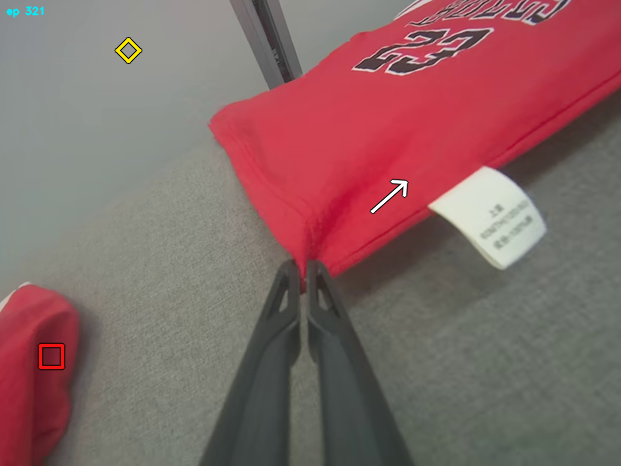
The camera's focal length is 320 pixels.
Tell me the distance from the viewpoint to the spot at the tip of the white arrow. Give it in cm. 14.4
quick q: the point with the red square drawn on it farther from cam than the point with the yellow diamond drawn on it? no
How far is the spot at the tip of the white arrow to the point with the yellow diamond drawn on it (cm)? 49.5
